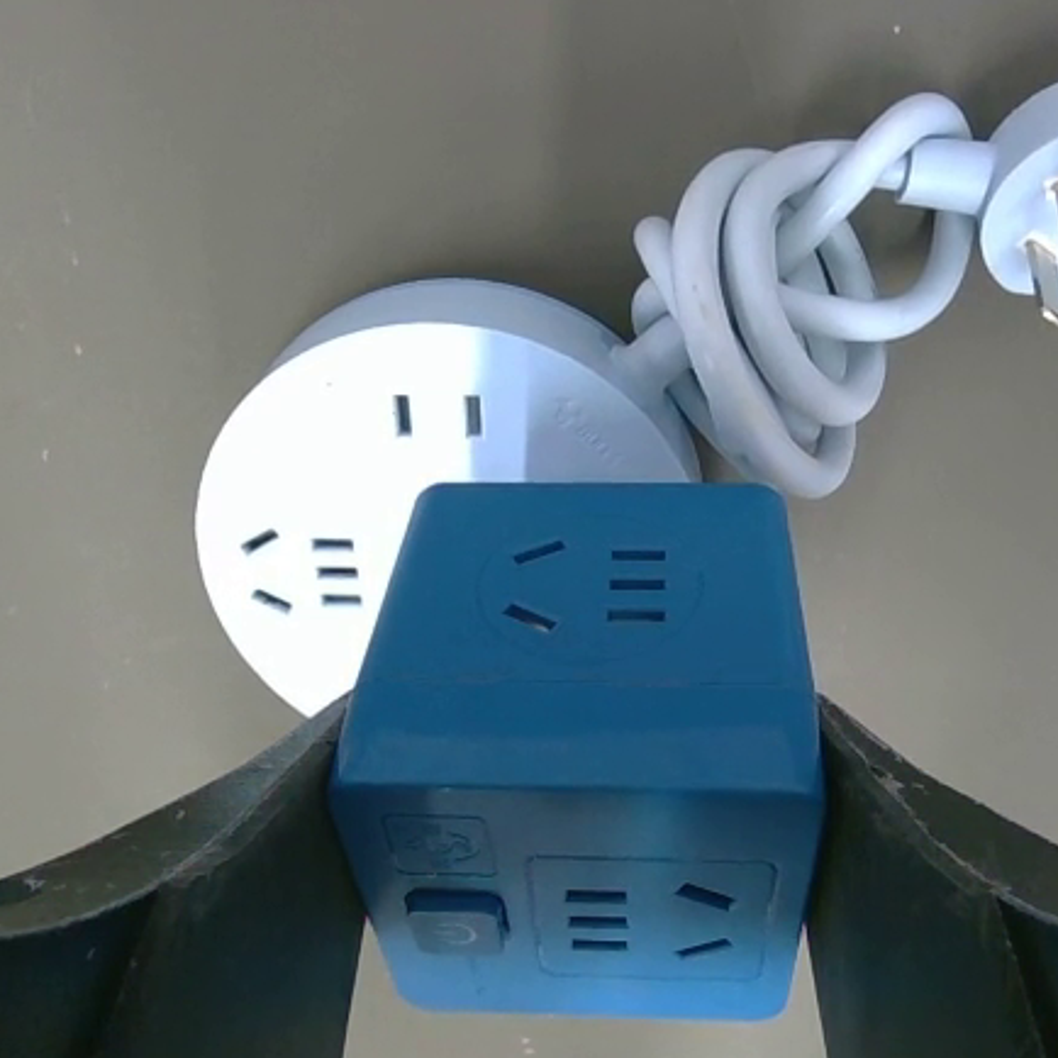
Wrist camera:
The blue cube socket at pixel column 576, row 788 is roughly five centimetres across.
